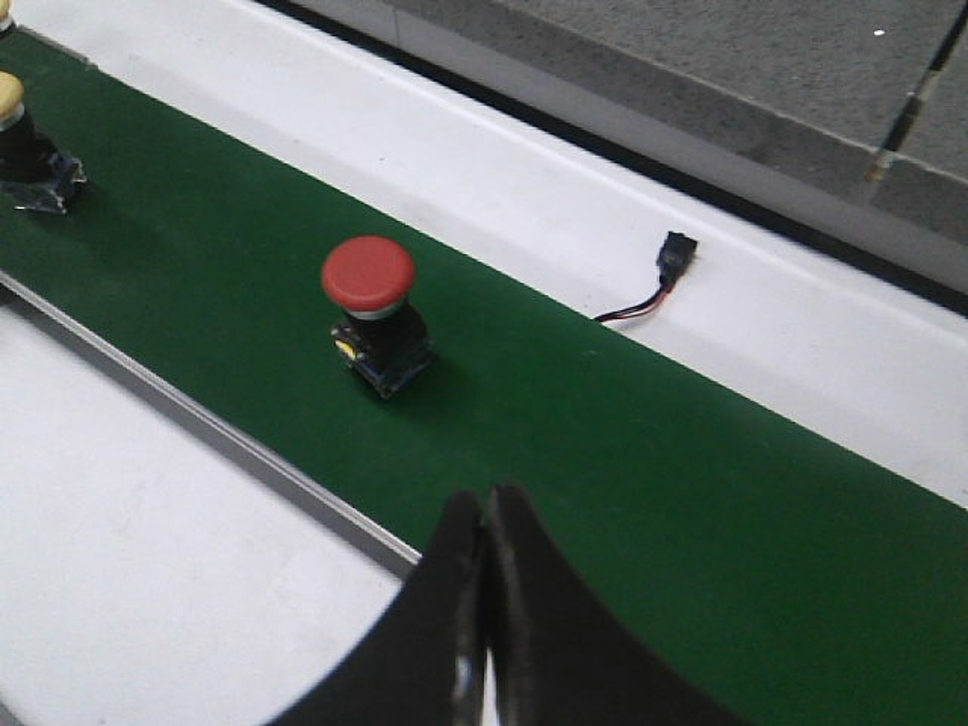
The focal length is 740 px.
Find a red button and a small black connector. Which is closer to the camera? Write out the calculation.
Red button: at (368, 273), depth ~ 29.8 cm
Small black connector: at (676, 253), depth ~ 46.7 cm
Comparison: 29.8 < 46.7
Closer to the camera: red button
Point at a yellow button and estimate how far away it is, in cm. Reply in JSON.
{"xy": [11, 89], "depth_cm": 38.1}
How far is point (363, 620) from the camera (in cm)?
35.8
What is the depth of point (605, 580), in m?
0.303
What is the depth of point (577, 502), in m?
0.320
